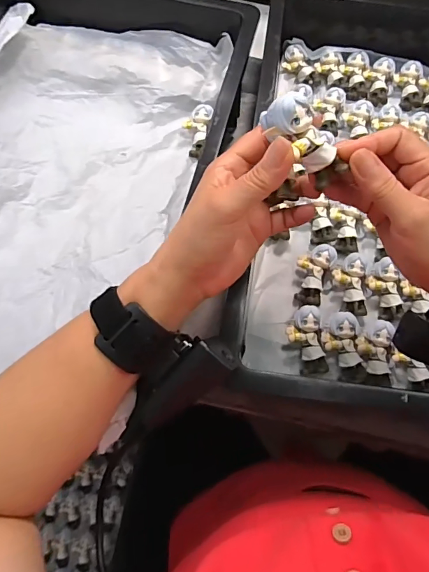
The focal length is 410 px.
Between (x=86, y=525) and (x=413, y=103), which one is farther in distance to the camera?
(x=86, y=525)

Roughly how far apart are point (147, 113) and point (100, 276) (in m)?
0.204

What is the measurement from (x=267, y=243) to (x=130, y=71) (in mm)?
248

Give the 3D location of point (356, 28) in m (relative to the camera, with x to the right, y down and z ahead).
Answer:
(0.183, -0.334, 0.481)

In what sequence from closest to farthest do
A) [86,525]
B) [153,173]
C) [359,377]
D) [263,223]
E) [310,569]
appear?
[310,569]
[263,223]
[359,377]
[153,173]
[86,525]

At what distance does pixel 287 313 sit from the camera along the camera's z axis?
15.73 inches

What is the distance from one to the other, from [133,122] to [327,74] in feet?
0.778

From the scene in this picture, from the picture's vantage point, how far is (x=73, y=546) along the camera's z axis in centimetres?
86.3

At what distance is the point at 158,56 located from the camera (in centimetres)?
45.5

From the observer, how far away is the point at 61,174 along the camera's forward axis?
1.426ft

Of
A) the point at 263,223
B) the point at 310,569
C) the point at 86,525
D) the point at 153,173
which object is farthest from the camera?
the point at 86,525

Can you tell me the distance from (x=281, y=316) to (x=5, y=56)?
40.8cm

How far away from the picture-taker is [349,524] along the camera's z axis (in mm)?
263

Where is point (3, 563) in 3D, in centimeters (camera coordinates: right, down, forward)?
(-10.5, 13.9, 23.8)

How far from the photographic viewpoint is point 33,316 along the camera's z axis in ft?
1.249

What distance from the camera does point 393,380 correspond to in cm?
37.7

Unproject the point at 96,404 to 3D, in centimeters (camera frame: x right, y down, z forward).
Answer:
(-6.8, 6.7, 26.0)

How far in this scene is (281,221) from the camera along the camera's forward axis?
0.972ft

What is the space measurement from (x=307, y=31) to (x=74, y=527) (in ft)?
3.100

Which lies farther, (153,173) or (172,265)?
(153,173)

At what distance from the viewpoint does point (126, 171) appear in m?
0.429

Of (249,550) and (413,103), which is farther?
(413,103)

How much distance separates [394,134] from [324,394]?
18.8 cm
